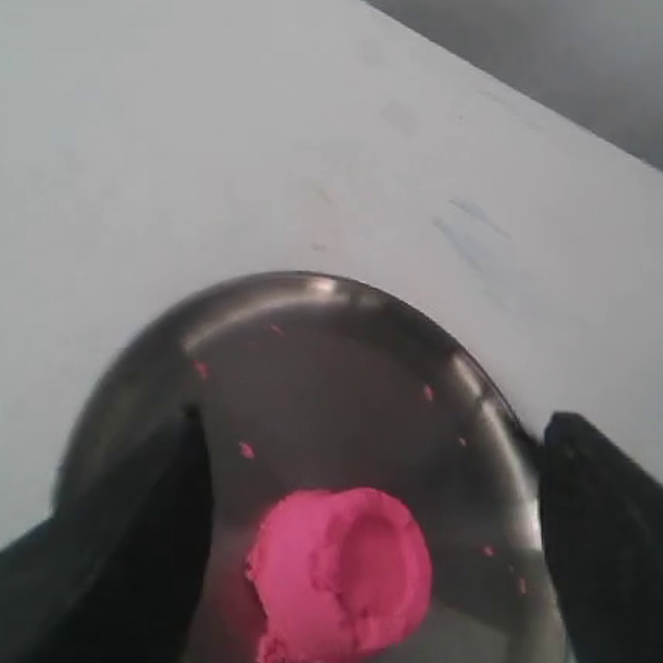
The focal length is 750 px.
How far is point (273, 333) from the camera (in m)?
0.386
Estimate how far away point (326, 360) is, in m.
0.398
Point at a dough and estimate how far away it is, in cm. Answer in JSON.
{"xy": [342, 573], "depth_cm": 29.9}
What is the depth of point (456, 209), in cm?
54.2
